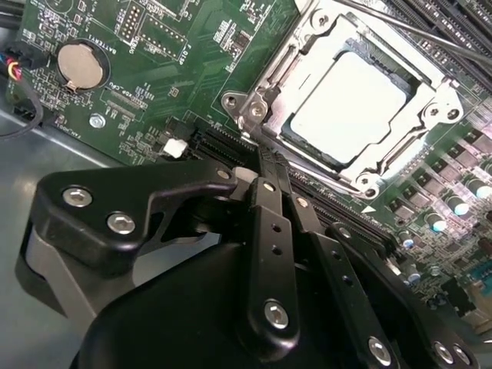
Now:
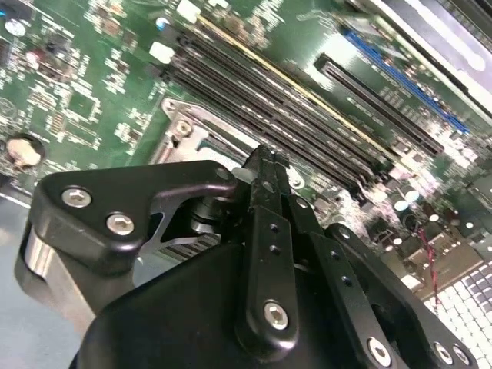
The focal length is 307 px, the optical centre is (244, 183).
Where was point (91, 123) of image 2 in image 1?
[180, 20]
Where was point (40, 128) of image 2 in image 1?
[105, 31]
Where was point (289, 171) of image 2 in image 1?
[448, 94]
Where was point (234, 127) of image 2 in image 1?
[388, 24]
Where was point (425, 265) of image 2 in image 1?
out of view
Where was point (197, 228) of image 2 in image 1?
moved
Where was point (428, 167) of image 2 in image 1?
out of view
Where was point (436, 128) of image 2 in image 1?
out of view
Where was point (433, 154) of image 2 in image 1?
out of view
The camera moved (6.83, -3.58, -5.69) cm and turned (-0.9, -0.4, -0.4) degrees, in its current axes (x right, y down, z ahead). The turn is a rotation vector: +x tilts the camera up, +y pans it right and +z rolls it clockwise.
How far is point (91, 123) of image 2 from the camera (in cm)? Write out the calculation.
Same point in image 1: (180, 20)
Lens distortion: small
Corrected for the turn = (180, 20) rotated by (0.9, 0.4, 0.4) degrees = (183, 14)
Disparity in y = 14 - 123 = -109 px
Pixels from centre = 14 - 183 = -169 px
Depth = (focal length * move down - pixels from centre * move ahead) / disparity = (307 * (-3.58) - (-169) * (-5.69)) / (-109) = (-1099.06 - 961.61) / (-109) = -2060.67 / (-109) = 18.9 cm
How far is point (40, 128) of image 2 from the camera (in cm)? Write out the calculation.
Same point in image 1: (105, 31)
Lens distortion: small
Corrected for the turn = (105, 31) rotated by (0.9, 0.4, 0.4) degrees = (108, 24)
Disparity in y = 24 - 128 = -104 px
Pixels from centre = 24 - 183 = -159 px
Depth = (focal length * move down - pixels from centre * move ahead) / disparity = (307 * (-3.58) - (-159) * (-5.69)) / (-104) = (-1099.06 - 904.71) / (-104) = -2003.77 / (-104) = 19.3 cm
